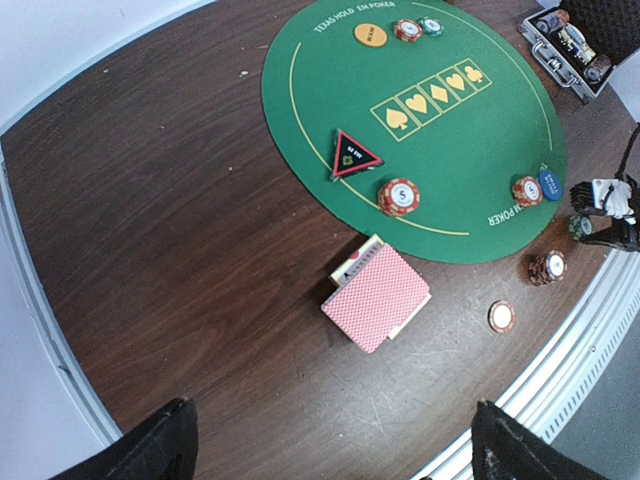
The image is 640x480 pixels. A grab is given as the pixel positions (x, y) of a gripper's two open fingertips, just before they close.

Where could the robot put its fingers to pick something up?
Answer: [[387, 25], [424, 41]]

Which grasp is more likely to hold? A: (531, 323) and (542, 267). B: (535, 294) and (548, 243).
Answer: B

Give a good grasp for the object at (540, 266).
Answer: [[539, 246], [547, 290]]

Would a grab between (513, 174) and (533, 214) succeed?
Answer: Yes

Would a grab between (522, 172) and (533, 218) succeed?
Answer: Yes

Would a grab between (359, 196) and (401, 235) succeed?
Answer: No

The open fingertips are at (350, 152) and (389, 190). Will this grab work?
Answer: No

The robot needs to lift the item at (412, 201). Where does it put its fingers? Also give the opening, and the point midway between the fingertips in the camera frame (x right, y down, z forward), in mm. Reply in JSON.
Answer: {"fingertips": [[376, 180], [415, 219]], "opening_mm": 64, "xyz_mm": [77, -57, 375]}

